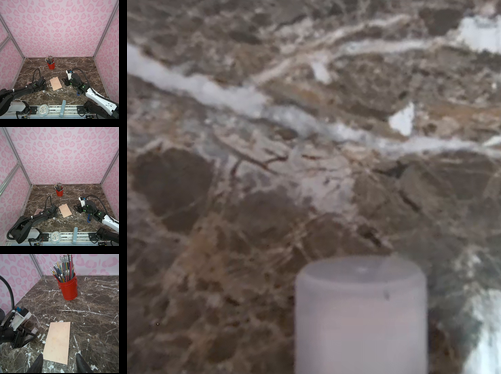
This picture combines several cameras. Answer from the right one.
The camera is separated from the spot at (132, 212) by 10 cm.
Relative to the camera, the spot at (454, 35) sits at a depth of 10 cm.
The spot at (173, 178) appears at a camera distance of 10 cm.
